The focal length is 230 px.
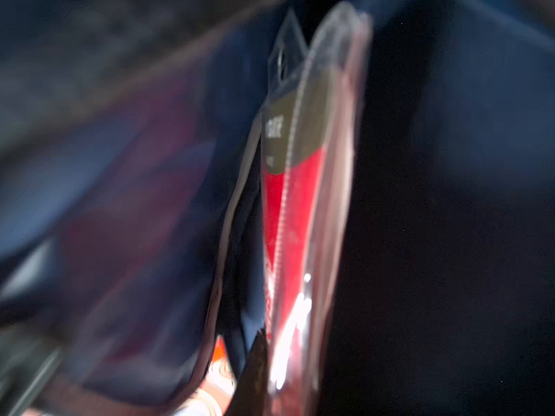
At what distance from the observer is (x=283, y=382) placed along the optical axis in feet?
0.228

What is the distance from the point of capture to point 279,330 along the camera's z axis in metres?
0.077

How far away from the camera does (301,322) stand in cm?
7.5

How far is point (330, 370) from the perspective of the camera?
17.7 cm

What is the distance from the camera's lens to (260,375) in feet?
0.222

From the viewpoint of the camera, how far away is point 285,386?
0.069 metres
